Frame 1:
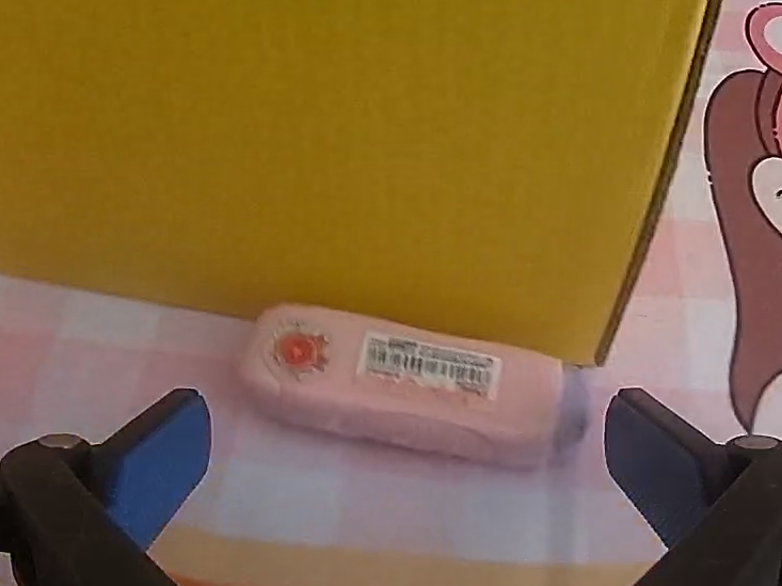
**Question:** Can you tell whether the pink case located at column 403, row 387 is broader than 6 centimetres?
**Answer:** No.

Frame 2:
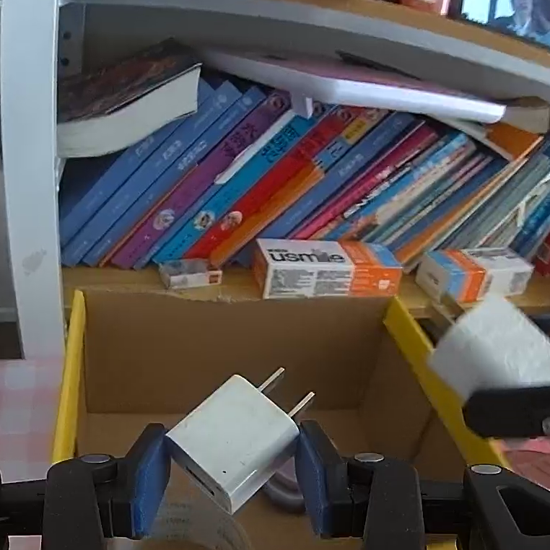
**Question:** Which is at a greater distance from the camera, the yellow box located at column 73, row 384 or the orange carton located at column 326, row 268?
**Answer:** The orange carton sits farther back.

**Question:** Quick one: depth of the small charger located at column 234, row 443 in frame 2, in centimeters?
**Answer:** Maybe 13.8 centimetres.

